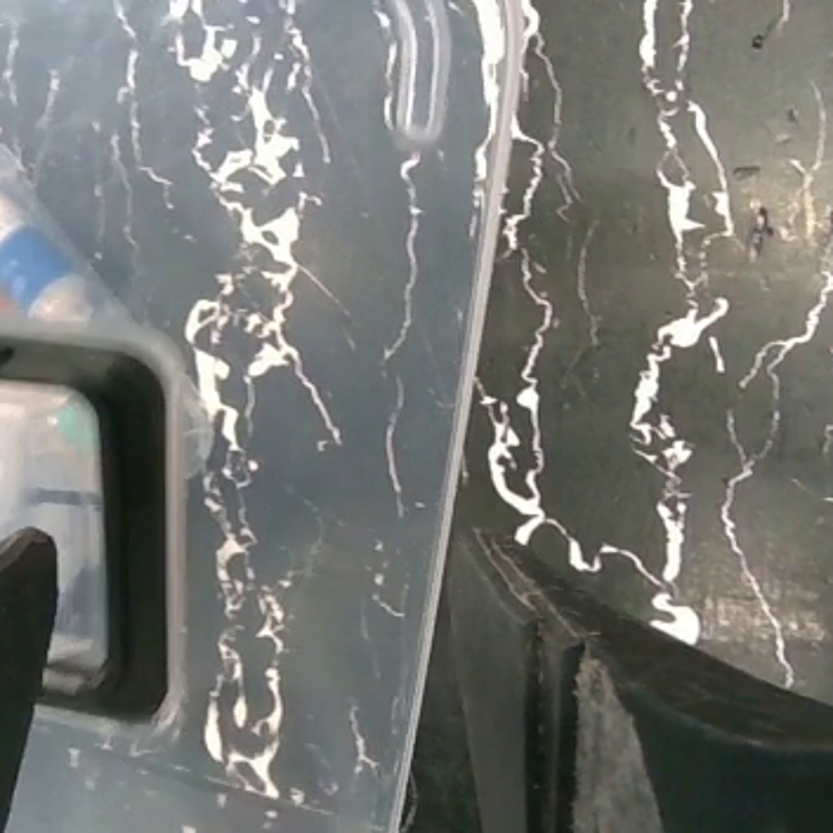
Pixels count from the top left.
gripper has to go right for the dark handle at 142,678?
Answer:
No.
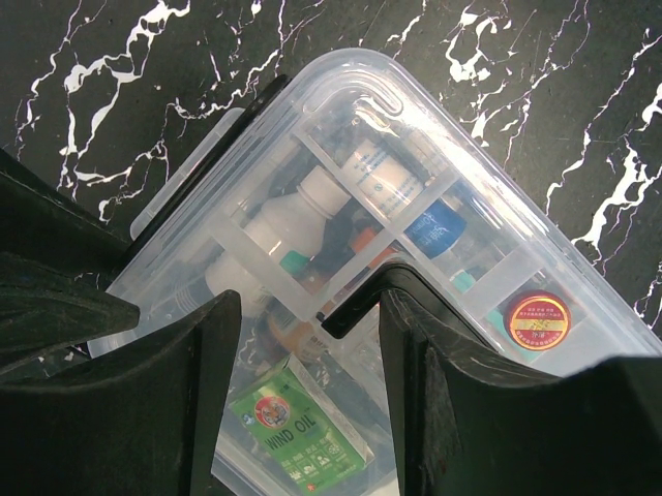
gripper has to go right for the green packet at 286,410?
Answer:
No.
